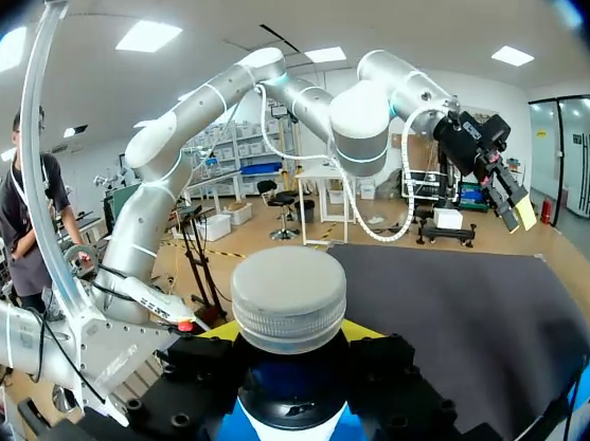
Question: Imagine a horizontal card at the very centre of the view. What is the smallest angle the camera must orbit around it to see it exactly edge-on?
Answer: About 19°.

